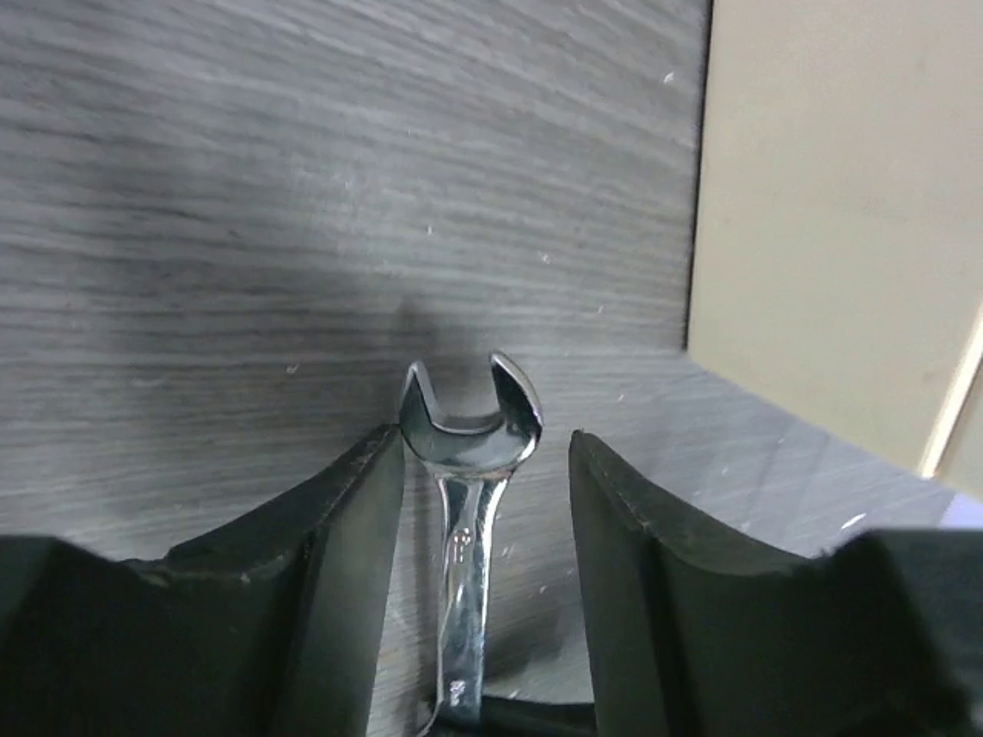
Estimate the distance between the camera and the wrench at pixel (472, 453).
~13.6 cm
